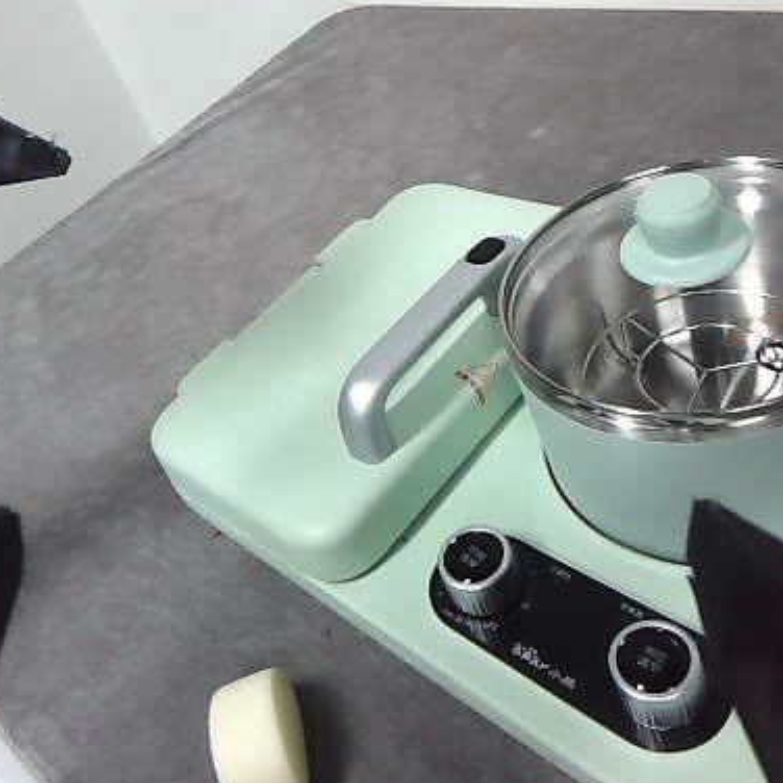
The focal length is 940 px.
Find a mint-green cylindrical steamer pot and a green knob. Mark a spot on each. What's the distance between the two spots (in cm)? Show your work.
Mint-green cylindrical steamer pot: pixel (704, 321), depth: about 38.1 cm
Green knob: pixel (686, 240), depth: about 35.6 cm
Difference in the image plane: about 3.5 cm
Depth difference = 38.1 - 35.6 = 2.5 cm
Straight-line distance = sqrt(difference in the image plane^2 + depth difference^2) = sqrt(3.5^2 + 2.5^2) = 4.3 cm
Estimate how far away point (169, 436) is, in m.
0.516
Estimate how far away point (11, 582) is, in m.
0.121
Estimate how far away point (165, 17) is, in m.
1.454
